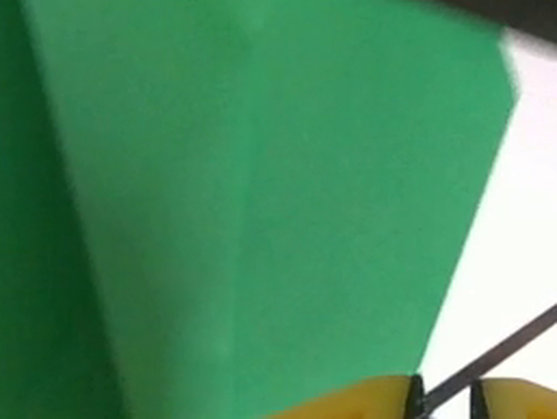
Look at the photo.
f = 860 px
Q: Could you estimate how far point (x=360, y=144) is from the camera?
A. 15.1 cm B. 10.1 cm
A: A
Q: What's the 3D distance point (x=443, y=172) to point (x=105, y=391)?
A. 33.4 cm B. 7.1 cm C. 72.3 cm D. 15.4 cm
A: B
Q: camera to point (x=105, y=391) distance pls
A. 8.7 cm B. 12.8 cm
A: B
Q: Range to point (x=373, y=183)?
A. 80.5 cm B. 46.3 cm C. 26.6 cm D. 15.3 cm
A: D
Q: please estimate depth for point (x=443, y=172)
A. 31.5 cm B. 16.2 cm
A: B
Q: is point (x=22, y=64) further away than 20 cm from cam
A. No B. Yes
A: A
